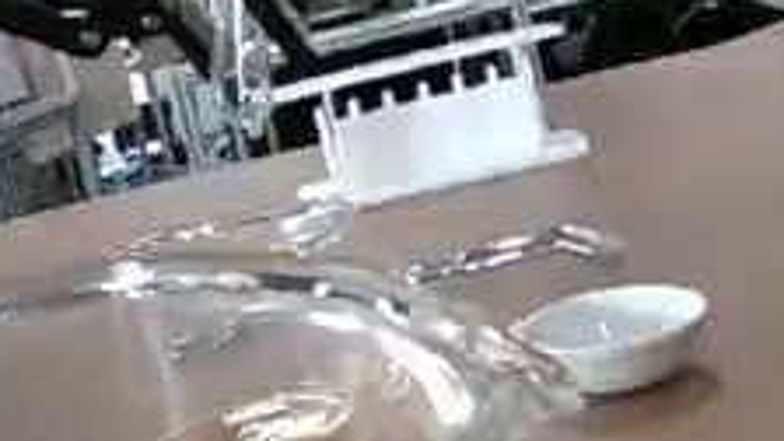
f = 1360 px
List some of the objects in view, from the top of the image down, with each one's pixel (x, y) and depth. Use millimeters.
- white test tube rack: [379, 148], 1022 mm
- small white bowl: [631, 337], 453 mm

